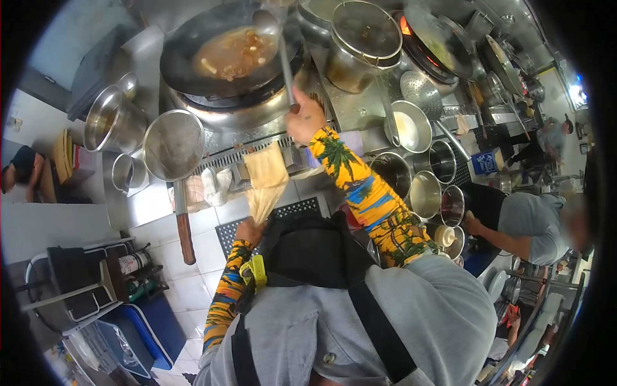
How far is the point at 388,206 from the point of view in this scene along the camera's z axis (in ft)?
1.055

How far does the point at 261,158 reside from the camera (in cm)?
56.7

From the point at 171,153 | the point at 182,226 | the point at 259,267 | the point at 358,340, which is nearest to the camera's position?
the point at 358,340

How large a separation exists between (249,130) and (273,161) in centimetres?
17.7

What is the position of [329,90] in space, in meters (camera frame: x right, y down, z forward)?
(0.109, -0.378, 0.637)

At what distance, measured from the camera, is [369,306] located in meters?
0.176

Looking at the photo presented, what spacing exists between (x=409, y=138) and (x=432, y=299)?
1.978 ft

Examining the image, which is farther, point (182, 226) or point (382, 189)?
point (182, 226)

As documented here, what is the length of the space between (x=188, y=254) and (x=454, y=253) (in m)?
0.971

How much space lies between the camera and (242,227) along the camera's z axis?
1.763 ft

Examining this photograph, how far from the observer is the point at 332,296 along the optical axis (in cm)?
21.2

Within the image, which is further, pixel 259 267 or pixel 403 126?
pixel 403 126

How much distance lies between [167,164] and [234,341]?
0.617m

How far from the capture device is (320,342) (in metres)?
0.159

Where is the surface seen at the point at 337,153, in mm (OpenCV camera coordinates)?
(65, -70, 327)

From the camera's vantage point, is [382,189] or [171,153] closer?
[382,189]

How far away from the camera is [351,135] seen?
589 millimetres

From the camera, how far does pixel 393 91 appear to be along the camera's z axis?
0.653 meters

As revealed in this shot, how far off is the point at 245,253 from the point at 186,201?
0.242 m

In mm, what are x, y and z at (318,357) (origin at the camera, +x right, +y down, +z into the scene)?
(19, 160, 143)

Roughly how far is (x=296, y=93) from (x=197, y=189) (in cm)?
40.4

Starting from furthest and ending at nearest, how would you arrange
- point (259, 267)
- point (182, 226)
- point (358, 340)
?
point (182, 226) → point (259, 267) → point (358, 340)

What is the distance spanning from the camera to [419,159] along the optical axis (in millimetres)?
652
